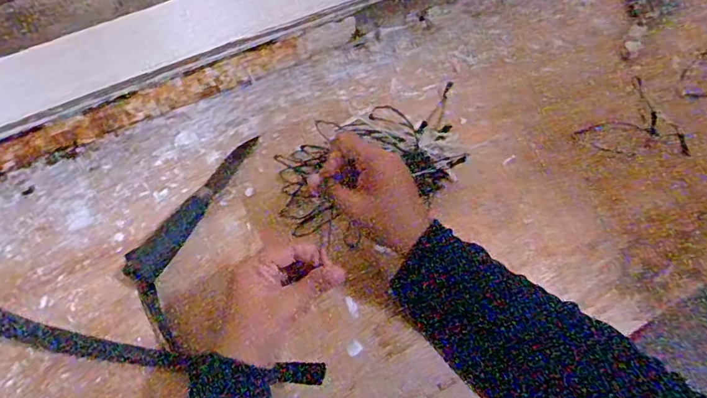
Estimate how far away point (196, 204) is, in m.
0.503
